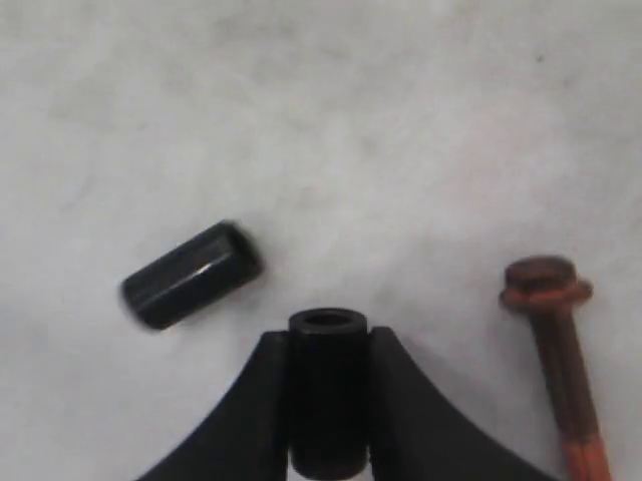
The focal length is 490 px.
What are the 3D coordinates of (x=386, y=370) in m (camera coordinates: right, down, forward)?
(0.011, 0.028, 0.092)

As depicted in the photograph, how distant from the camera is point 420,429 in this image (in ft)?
0.24

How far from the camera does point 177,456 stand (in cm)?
7.0

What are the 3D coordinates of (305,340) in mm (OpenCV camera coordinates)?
(-4, 25, 102)

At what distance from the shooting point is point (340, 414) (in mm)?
102

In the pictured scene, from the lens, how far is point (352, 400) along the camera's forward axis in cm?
10.3

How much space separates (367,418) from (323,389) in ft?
0.04

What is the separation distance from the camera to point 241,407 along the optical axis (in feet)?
0.27

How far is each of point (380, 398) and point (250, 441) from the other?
0.03m

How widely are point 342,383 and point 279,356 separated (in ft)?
0.05

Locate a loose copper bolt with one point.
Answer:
(555, 347)

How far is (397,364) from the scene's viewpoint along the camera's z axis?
0.10 m

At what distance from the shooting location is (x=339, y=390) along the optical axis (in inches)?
4.00

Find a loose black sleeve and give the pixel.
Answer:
(191, 275)

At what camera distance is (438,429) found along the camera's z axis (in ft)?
0.24
